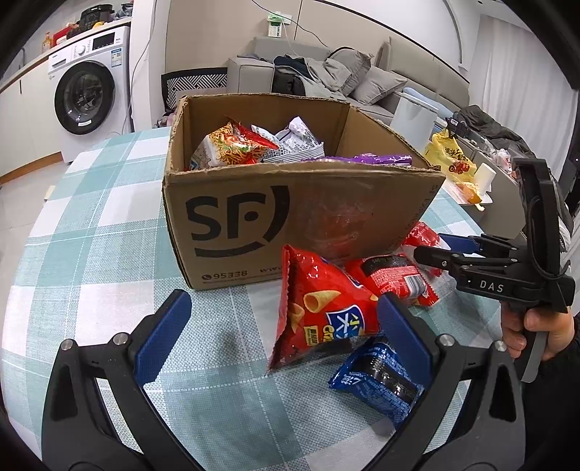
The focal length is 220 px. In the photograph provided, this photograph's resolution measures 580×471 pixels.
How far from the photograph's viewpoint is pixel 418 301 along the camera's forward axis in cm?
18.0

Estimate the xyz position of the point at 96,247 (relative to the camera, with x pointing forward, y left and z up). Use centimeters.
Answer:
(17.4, 19.9, -2.2)

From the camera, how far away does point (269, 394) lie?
121 mm

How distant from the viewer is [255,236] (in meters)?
0.136

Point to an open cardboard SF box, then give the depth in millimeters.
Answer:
(253, 221), 126 millimeters

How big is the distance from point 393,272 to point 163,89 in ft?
6.753

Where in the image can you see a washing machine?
[87,94]

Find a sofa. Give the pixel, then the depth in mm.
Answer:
[257, 77], 996 mm

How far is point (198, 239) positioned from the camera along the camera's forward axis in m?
0.124

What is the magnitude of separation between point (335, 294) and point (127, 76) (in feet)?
5.211

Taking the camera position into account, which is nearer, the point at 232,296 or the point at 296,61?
the point at 232,296

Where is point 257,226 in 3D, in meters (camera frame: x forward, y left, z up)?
(0.131, 0.015, 0.000)

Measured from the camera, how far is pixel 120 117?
3.379 feet

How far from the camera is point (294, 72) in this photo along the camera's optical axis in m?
1.162

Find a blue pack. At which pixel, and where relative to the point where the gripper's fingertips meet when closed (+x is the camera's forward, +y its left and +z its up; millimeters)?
[380,384], offset (-26, -61, -65)

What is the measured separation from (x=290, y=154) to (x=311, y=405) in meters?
0.224

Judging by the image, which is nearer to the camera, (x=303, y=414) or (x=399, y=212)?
(x=303, y=414)

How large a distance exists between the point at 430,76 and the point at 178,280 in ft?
11.350

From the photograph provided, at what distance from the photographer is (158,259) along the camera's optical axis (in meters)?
0.183

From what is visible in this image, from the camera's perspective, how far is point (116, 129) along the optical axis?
1070 mm

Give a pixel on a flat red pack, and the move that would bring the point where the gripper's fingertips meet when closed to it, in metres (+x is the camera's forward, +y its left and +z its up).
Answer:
[395,279], offset (0.038, -0.095, -0.010)

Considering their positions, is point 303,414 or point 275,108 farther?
point 275,108

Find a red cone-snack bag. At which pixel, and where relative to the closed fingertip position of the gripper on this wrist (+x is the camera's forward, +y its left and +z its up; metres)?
[319, 308], offset (-0.021, -0.019, -0.008)
